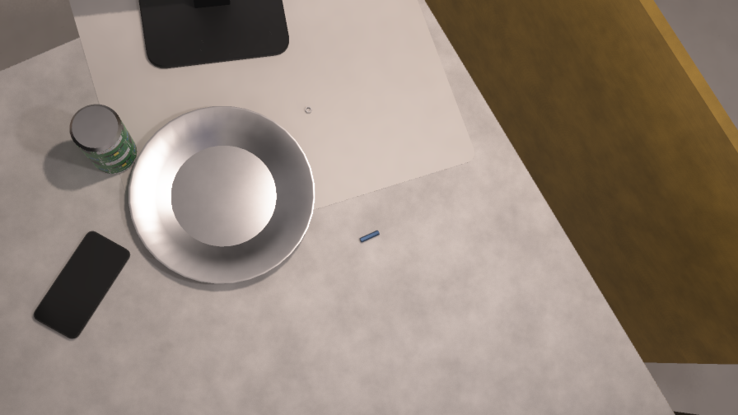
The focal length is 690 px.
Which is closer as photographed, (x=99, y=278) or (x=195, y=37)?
(x=99, y=278)

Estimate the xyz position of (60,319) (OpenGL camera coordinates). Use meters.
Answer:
(-0.429, -0.155, -0.961)

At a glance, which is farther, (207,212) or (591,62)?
(591,62)

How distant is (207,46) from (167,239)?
0.307 metres

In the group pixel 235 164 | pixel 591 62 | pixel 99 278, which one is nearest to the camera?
pixel 99 278

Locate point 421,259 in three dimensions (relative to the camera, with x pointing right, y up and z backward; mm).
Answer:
(80, -80, -1064)

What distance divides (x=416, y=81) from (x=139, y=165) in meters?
0.450

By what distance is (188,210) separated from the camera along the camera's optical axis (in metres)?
1.021

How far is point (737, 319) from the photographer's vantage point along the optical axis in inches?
44.66

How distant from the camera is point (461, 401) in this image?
1.028 metres

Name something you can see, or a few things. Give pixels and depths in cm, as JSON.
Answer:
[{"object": "can", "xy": [103, 138], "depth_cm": 90.7}, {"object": "plate", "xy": [221, 194], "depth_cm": 103.3}, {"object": "phone", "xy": [81, 285], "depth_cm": 97.4}]

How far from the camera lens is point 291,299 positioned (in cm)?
102.2

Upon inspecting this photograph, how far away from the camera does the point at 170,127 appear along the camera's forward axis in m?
1.026

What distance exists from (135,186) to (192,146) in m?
0.103

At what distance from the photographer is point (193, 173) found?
1.034m

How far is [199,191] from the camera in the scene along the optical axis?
40.53 inches

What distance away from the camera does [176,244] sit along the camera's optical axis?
1.001 m

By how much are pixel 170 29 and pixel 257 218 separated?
1.068ft
